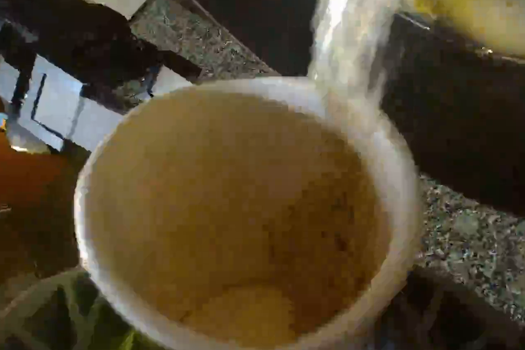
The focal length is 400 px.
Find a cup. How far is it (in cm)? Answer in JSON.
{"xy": [249, 212], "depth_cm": 13.7}
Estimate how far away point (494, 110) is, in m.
0.13
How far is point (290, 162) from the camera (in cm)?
12.5
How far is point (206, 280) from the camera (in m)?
0.14
